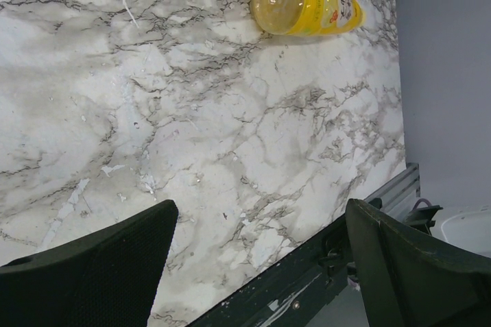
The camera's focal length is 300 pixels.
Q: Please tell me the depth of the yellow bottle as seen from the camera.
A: The distance from the camera to the yellow bottle comes out to 31.5 cm.
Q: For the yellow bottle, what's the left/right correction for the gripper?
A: Laterally, the yellow bottle lies away from the gripper tips by 2.7 cm to the right.
